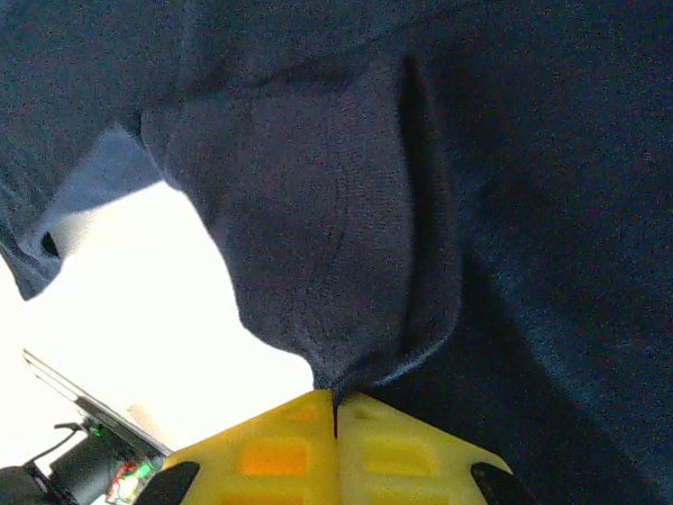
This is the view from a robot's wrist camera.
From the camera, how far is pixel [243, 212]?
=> ~115 millimetres
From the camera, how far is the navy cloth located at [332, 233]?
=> ~100 millimetres
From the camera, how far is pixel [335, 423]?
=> ~76 millimetres
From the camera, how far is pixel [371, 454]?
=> ~71 millimetres
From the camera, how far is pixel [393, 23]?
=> ~92 millimetres
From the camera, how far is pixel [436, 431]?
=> ~73 millimetres
